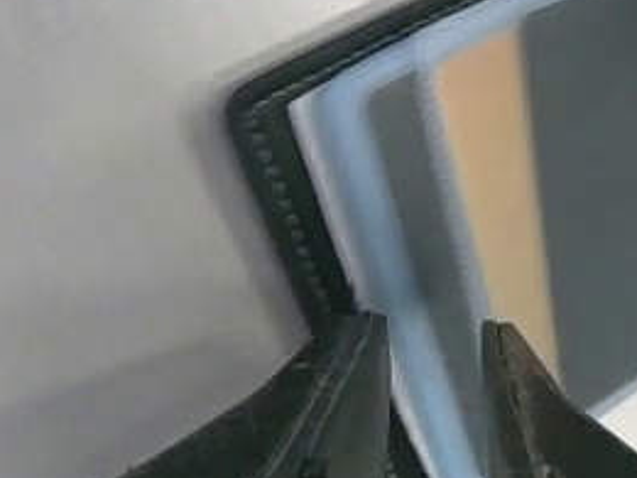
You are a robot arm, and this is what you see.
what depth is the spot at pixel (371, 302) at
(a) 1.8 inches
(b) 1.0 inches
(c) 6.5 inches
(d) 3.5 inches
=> (c)
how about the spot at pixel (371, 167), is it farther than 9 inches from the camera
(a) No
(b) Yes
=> (a)
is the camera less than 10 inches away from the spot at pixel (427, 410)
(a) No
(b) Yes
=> (b)
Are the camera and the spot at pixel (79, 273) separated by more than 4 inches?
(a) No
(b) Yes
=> (b)
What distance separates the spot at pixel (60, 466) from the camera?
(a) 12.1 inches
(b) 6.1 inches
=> (b)
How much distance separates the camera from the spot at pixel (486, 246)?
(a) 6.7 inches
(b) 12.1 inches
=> (a)
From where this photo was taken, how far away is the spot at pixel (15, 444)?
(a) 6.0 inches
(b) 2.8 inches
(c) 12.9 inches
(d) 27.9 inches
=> (a)
